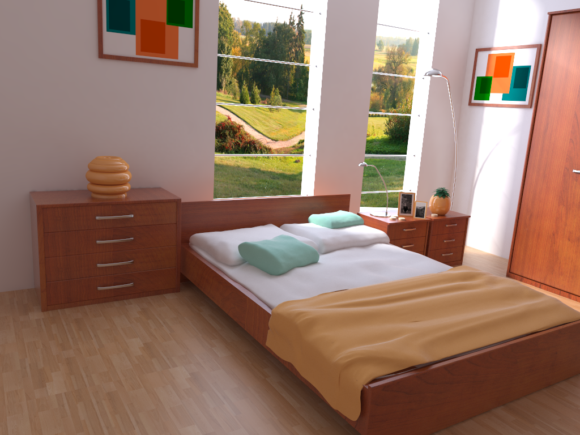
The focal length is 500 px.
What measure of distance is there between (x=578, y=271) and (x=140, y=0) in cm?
346

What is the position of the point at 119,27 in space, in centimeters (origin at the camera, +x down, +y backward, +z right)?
(-118, -311, -106)

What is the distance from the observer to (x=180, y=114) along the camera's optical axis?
344 cm

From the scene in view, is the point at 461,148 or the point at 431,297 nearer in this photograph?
the point at 431,297

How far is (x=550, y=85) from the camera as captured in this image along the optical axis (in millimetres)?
3619

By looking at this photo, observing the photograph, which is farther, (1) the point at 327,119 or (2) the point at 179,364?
(1) the point at 327,119

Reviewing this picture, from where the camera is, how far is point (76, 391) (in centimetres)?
212

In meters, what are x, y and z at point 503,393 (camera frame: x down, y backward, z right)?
(0.77, -2.19, 0.93)

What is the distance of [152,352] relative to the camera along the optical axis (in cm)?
248

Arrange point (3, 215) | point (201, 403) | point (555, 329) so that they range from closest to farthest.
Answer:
point (201, 403) < point (555, 329) < point (3, 215)

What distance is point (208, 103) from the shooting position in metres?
3.52

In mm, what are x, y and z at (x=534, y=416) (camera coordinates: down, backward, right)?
(848, -2140, 1041)

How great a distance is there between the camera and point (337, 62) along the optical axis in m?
4.01

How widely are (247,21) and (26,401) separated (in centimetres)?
476

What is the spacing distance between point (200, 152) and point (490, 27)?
2.91 m

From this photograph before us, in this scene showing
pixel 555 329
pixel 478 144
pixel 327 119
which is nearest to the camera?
pixel 555 329

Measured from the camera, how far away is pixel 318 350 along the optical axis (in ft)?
6.57

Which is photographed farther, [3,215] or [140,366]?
[3,215]

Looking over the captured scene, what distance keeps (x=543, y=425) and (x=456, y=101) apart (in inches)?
134

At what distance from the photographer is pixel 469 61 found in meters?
4.74

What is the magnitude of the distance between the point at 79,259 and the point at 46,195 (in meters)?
0.45

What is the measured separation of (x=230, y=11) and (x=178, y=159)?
2827 millimetres

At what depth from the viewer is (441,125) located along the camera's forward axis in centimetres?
477
